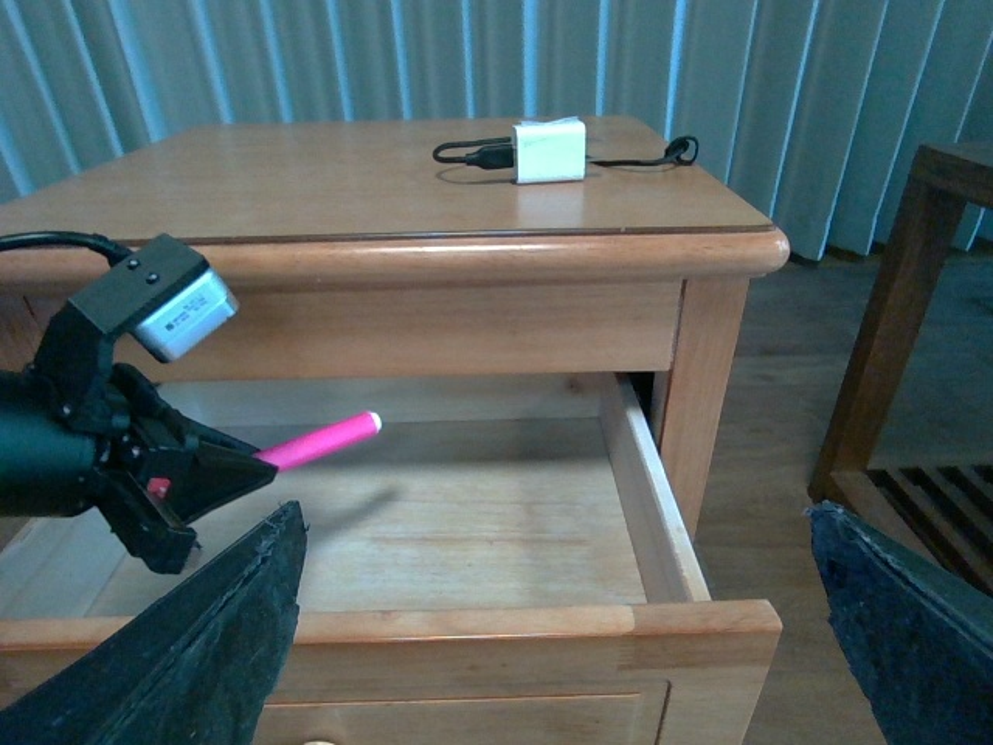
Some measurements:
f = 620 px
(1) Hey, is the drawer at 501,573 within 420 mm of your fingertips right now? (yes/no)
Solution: yes
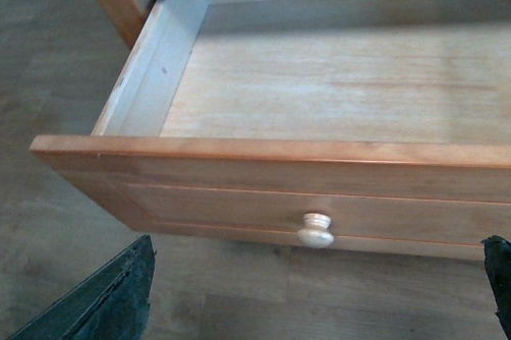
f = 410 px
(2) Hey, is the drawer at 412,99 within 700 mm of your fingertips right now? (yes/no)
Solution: yes
